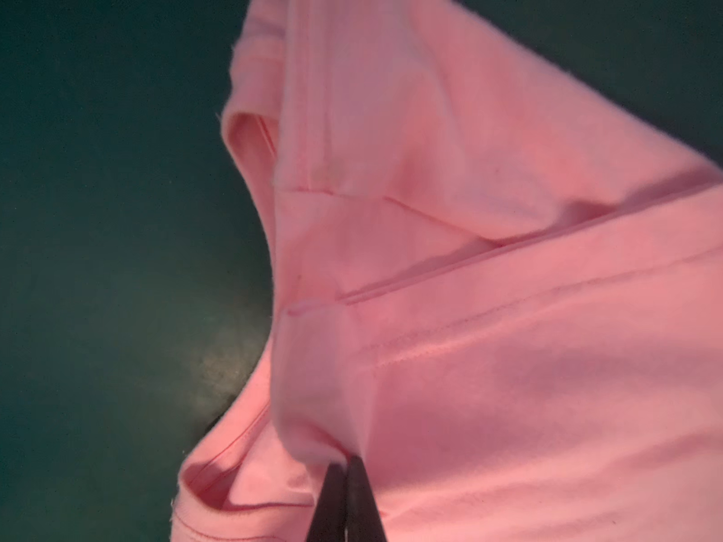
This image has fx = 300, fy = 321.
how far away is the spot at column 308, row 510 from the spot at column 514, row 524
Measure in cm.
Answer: 8.6
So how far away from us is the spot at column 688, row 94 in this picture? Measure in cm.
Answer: 11.5
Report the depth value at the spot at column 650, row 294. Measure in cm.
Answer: 12.0
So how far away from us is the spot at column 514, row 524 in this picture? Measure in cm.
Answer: 12.7
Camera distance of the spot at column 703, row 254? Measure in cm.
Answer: 11.7
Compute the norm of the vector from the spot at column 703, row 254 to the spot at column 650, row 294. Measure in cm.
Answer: 2.1
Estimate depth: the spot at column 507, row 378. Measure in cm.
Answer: 11.9
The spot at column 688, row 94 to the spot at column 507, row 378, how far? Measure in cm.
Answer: 11.4
